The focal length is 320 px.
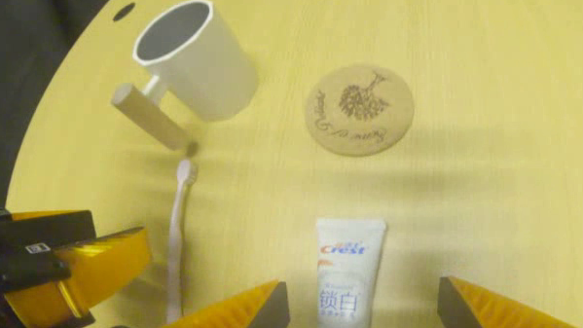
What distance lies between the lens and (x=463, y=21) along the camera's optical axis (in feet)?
0.932

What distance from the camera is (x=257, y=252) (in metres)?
0.255

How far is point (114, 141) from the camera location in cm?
37.7

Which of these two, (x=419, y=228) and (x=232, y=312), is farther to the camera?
(x=419, y=228)

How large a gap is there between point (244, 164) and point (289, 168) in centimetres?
4.6

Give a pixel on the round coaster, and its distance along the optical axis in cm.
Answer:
[358, 109], 27.7 cm

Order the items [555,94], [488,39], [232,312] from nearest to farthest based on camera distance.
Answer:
[232,312] → [555,94] → [488,39]

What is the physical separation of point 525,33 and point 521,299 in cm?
30.0

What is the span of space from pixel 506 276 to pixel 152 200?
1.099ft

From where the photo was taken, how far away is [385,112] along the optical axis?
265mm

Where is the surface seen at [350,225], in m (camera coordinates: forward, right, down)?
(0.234, 0.044, 0.052)

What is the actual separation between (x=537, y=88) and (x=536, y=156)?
8.2 cm

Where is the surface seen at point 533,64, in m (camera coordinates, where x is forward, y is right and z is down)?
(0.233, 0.229, -0.114)

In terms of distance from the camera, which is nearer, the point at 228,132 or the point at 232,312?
the point at 232,312

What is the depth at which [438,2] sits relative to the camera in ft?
1.017

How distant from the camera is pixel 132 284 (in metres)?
0.288

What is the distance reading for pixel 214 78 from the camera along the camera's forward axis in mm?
269

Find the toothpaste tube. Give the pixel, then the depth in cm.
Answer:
[345, 308], 19.7 cm

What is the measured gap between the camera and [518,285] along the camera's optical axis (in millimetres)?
171
